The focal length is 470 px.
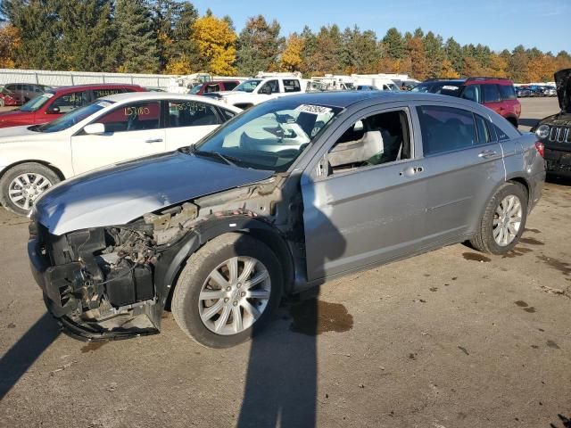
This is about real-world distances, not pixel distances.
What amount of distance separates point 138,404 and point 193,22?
71.8 m

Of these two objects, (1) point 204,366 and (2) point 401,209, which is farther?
(2) point 401,209

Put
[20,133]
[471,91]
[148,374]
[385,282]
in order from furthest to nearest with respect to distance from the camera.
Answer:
1. [471,91]
2. [20,133]
3. [385,282]
4. [148,374]

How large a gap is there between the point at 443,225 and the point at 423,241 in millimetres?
285

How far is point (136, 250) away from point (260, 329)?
1035 mm

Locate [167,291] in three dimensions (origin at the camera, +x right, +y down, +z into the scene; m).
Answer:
(-0.74, 0.48, 2.97)

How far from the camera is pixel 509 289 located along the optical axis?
13.9ft

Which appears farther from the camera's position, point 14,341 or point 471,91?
point 471,91

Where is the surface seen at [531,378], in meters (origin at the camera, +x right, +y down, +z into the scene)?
(1.54, 1.03, 2.97)

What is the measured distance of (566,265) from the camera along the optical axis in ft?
15.8

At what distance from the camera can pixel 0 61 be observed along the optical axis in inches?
2203

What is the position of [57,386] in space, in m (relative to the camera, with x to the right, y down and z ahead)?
(-1.38, 1.05, 2.88)

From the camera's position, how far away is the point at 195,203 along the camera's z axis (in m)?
3.19

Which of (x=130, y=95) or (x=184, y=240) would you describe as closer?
(x=184, y=240)

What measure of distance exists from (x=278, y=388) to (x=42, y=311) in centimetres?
214

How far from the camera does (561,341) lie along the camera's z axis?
339 centimetres

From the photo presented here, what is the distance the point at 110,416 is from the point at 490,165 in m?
3.87

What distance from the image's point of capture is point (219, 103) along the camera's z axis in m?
7.75

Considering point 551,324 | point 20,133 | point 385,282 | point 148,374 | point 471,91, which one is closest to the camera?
point 148,374

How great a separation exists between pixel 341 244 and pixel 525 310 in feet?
5.40

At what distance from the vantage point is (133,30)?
5941cm

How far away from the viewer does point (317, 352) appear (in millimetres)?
3248

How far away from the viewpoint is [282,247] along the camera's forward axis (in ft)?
11.0
